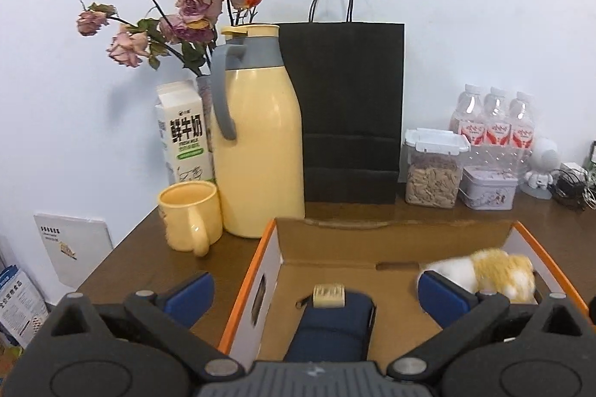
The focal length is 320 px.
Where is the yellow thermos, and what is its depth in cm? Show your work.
Pixel: (256, 148)
Endpoints: (210, 133), (302, 129)
Size in pixels = sqrt((302 - 210)^2 + (133 - 129)^2) = 92 px
True size: about 13.4 cm
Distance from the camera = focal length * true size / size in pixels = 320 * 13.4 / 92 = 46.6 cm
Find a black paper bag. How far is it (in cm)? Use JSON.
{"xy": [349, 114], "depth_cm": 54.9}
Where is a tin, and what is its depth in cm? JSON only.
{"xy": [489, 189], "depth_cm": 55.0}
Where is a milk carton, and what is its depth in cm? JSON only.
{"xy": [183, 137], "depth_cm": 52.1}
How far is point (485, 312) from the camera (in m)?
0.08
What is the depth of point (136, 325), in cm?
7.7
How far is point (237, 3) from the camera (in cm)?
40.6
